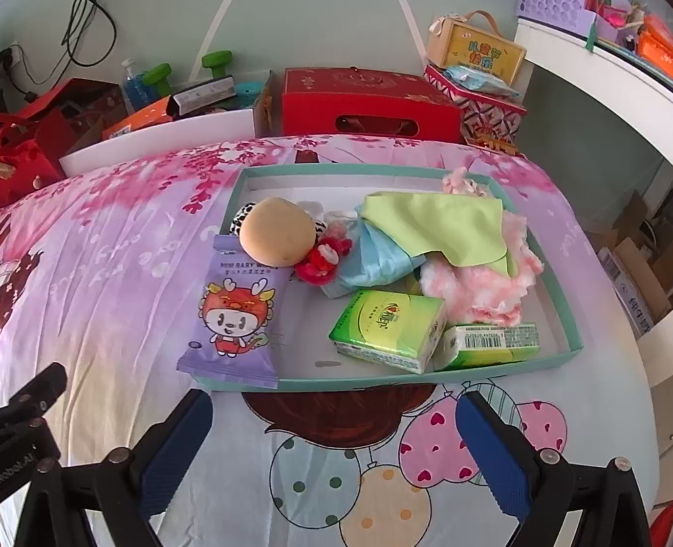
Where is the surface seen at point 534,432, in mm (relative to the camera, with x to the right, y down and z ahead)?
(150, 114, 166)

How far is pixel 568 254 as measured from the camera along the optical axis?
11.52 inches

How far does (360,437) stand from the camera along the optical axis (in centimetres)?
17.0

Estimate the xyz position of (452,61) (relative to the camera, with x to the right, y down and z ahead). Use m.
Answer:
(0.261, -0.491, 0.525)

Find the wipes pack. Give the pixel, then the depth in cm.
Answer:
(233, 317), 16.9 cm

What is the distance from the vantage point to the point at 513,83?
1.782 feet

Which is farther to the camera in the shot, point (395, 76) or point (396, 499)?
point (395, 76)

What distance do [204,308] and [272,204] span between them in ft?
0.27

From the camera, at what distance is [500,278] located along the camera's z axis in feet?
0.58

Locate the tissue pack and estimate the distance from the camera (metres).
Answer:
(387, 327), 0.176 metres

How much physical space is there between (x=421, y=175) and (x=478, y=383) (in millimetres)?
232

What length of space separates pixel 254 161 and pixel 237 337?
27.9 cm

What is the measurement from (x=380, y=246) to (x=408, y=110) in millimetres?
402

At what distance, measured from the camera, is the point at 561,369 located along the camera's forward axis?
198 mm

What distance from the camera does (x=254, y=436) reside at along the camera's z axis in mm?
167

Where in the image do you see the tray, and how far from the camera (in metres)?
(561, 303), 0.212 metres

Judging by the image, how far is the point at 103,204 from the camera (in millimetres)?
313

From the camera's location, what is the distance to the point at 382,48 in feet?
1.92

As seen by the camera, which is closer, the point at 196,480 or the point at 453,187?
the point at 196,480

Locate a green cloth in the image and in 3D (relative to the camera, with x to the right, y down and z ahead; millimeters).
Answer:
(444, 227), at (74, -33, 198)

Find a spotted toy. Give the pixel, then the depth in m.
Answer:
(242, 215), 0.215 m

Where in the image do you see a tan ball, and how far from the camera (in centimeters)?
(277,237), 19.1 centimeters

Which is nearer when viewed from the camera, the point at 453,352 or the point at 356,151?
the point at 453,352
